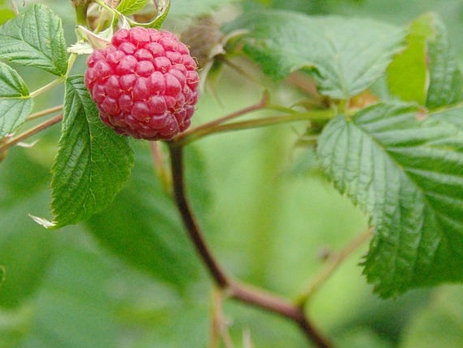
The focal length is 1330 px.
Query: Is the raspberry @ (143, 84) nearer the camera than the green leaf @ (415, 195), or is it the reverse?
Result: raspberry
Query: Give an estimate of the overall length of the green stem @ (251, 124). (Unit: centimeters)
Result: 3.2
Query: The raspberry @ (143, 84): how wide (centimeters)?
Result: 1.9
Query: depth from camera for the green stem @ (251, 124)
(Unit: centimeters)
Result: 25.9
